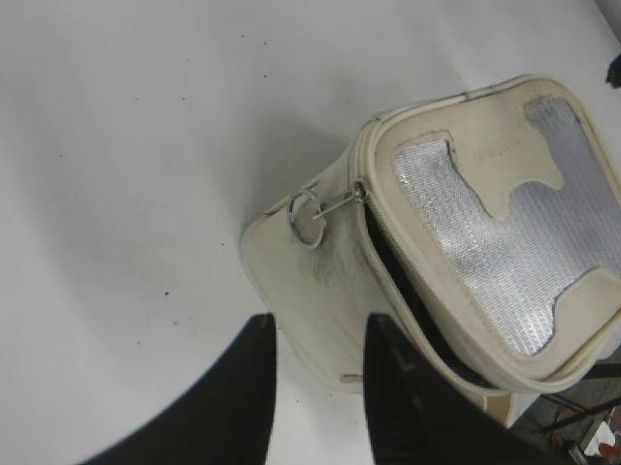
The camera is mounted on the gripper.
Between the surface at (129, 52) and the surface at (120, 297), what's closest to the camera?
The surface at (120, 297) is closer to the camera.
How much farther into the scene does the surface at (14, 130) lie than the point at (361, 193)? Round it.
It's 7 cm farther away.
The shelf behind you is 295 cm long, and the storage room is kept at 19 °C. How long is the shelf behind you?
The shelf behind me is 295 cm long.
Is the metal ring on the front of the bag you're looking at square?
No, the metal ring is round.
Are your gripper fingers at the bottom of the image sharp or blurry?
Blurry
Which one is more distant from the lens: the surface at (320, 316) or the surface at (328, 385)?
The surface at (328, 385), I'd say.
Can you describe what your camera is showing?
A cream bag with silver patches on its flap and a metal ring on its front lies on a pale surface, with two dark gripper fingers in the foreground.
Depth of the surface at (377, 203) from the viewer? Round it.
Around 20 cm.
